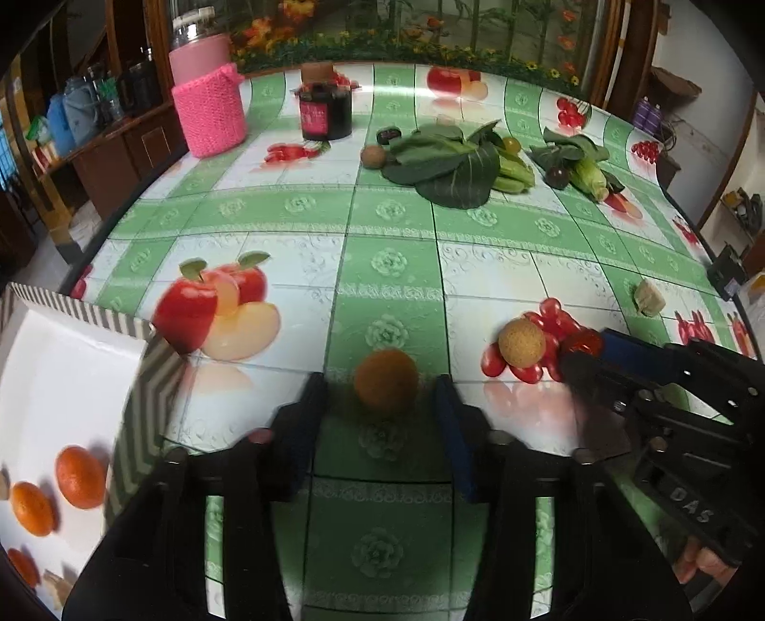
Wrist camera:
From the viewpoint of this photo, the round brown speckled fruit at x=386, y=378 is 0.110m away.
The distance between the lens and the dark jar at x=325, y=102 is 0.240m.
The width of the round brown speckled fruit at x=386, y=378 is 0.025m.
